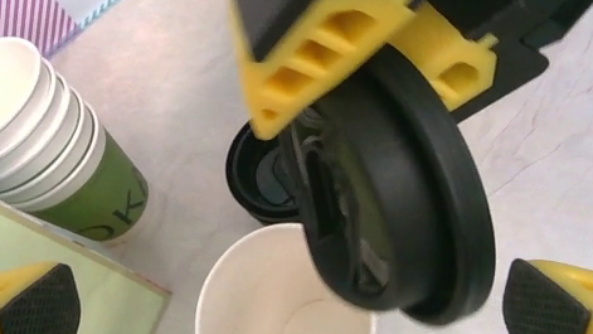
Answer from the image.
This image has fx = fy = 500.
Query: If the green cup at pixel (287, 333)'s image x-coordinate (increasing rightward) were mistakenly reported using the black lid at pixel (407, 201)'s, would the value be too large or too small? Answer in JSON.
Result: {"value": "too large"}
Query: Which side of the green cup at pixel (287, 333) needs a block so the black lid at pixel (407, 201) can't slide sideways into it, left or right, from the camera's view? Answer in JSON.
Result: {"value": "right"}
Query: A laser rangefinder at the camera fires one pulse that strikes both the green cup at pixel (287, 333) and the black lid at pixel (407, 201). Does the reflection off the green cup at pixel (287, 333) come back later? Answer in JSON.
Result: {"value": "yes"}
